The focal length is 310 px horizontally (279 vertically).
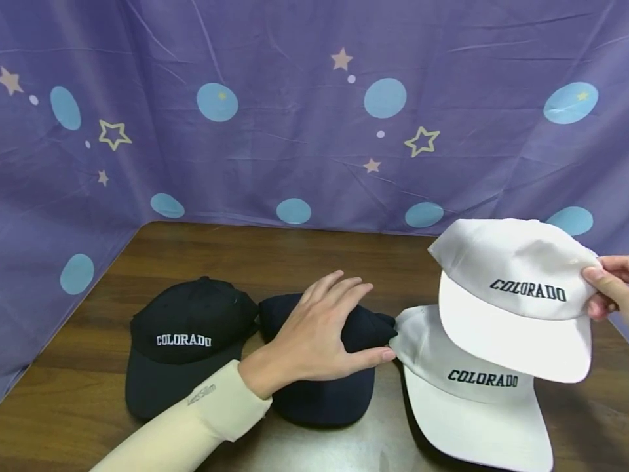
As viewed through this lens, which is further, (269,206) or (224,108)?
(269,206)

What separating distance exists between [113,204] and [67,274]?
186 mm

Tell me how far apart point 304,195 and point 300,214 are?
6.0cm

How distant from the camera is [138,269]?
625 mm

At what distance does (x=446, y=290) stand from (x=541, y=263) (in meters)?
0.114

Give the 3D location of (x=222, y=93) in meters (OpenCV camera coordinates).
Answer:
(-0.160, -0.275, 0.533)

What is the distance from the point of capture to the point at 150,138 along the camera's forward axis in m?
0.613

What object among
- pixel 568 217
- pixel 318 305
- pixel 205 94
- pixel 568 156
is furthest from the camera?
pixel 568 217

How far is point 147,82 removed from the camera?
0.531 metres

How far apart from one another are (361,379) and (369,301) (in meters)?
0.186

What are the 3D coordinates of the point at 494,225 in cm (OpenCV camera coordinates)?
(22.3, -1.5, 40.6)

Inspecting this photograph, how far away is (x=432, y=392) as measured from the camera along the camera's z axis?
0.443 m

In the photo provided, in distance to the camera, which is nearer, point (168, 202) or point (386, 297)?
point (386, 297)

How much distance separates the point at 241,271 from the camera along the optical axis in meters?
0.637

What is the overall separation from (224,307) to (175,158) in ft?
1.275

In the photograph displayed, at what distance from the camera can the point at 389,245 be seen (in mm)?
784

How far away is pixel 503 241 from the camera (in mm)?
398

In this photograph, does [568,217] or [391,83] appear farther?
[568,217]

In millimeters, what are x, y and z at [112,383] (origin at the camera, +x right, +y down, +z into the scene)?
(-307, 250, 454)

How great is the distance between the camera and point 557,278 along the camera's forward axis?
402mm

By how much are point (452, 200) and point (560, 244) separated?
361 millimetres

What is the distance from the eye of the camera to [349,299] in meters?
0.389

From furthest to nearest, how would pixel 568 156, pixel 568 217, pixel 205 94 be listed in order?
pixel 568 217 > pixel 568 156 > pixel 205 94
